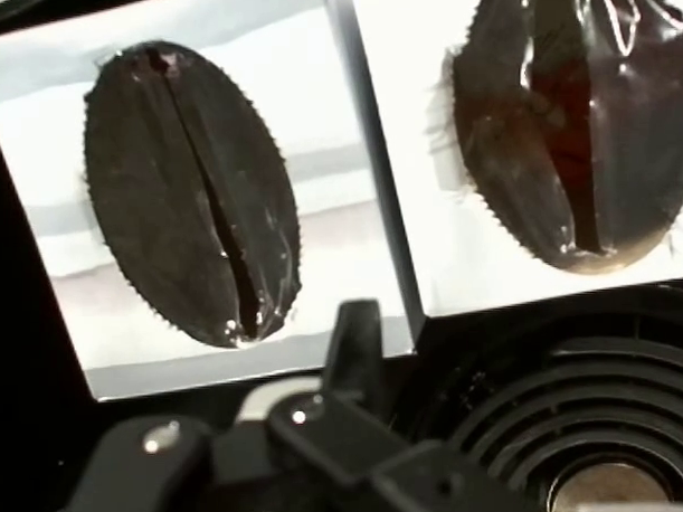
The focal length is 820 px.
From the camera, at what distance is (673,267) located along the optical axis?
0.760 feet

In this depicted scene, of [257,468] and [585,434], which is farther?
[585,434]

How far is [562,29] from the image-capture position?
21.6 cm

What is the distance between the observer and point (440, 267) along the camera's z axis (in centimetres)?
24.7

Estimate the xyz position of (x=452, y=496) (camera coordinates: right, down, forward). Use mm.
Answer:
(12, 26, 89)

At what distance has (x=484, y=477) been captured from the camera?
93 millimetres

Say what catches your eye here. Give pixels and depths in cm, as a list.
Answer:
- back box (21,112): 26.1 cm

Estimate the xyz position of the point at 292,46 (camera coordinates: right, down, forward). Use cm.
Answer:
(-1.3, -6.0, 23.6)

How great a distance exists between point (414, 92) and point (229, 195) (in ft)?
0.22

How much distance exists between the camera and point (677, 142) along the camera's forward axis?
0.22 metres

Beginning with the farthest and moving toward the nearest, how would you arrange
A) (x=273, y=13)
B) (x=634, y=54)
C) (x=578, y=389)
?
(x=578, y=389) → (x=273, y=13) → (x=634, y=54)

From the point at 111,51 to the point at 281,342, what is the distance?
0.10 meters

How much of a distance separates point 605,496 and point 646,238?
0.21m

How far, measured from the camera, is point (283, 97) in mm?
242

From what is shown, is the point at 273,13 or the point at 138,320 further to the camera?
the point at 138,320

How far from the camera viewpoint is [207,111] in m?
0.25

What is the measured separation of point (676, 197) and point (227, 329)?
0.477ft

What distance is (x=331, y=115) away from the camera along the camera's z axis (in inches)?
9.47
